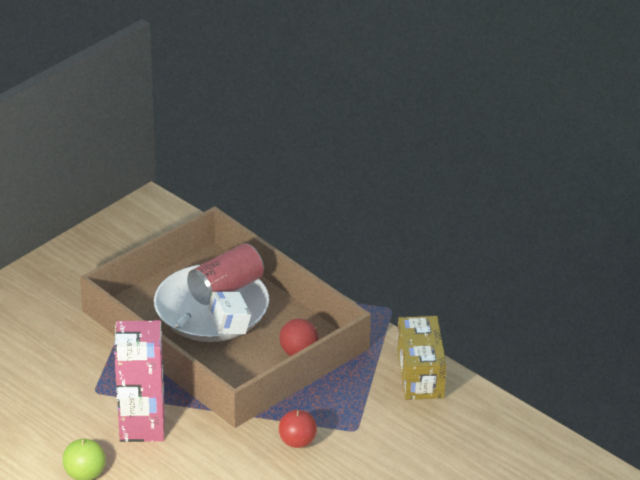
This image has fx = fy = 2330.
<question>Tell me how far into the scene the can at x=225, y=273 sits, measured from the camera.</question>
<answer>About 3.90 metres from the camera.</answer>
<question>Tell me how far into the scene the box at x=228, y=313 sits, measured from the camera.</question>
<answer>About 3.83 metres from the camera.</answer>
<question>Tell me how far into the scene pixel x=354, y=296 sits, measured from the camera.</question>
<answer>About 5.16 metres from the camera.</answer>
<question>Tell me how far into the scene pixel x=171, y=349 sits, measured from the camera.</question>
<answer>About 3.81 metres from the camera.</answer>
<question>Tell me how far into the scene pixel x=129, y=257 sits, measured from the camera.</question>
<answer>About 4.00 metres from the camera.</answer>
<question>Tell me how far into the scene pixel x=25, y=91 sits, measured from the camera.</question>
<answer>About 3.92 metres from the camera.</answer>
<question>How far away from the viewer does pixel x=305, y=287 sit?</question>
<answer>The depth is 3.98 metres.</answer>
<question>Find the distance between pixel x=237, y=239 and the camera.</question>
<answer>I'd estimate 4.08 metres.</answer>
